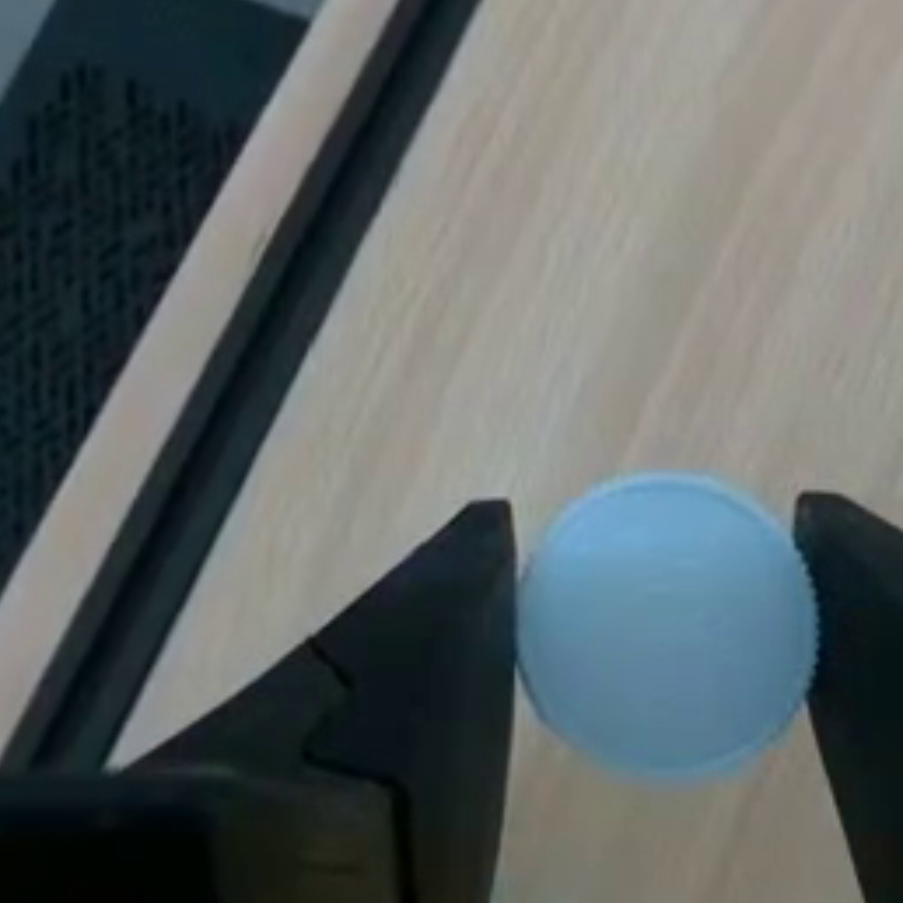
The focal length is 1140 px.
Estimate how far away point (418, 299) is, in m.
0.223
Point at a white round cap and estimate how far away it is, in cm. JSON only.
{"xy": [663, 586], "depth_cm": 10.9}
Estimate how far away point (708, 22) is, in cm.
23.3
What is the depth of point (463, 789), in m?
0.077
